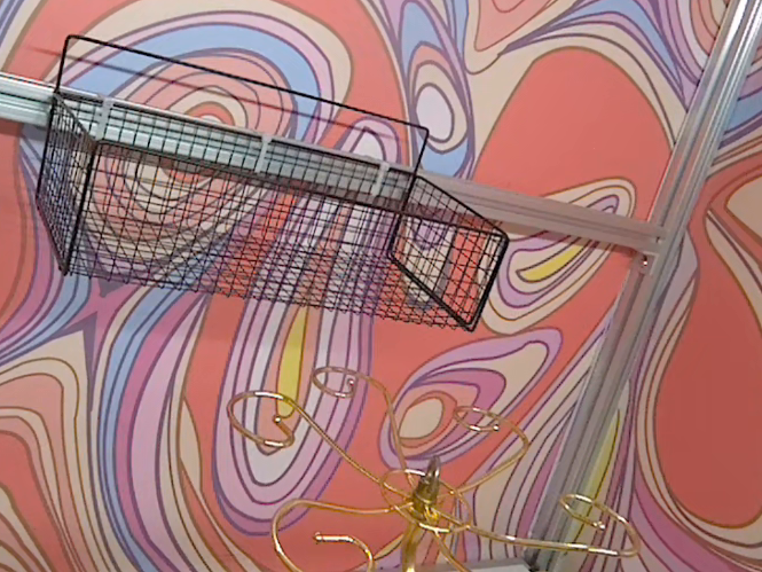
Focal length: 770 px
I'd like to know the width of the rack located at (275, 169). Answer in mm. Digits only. 204
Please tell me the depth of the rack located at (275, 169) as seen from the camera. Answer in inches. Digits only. 28.2
